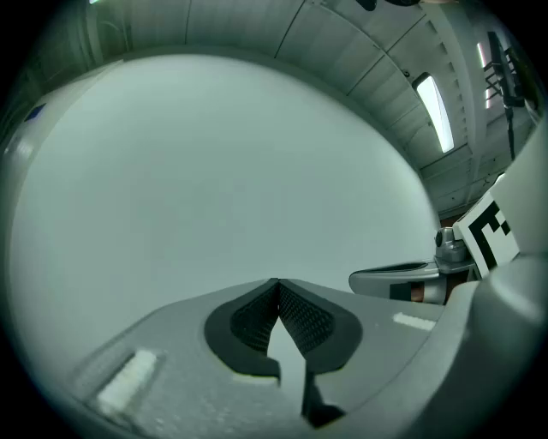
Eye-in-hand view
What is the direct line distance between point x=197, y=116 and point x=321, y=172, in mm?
321 mm
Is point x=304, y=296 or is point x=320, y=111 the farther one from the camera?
Point x=320, y=111
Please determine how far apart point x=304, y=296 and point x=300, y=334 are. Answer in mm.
32 mm
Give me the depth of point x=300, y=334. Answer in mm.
69 mm
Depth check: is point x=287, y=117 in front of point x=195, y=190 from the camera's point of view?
No
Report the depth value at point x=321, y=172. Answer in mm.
305 mm
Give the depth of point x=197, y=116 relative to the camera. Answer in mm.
216 mm
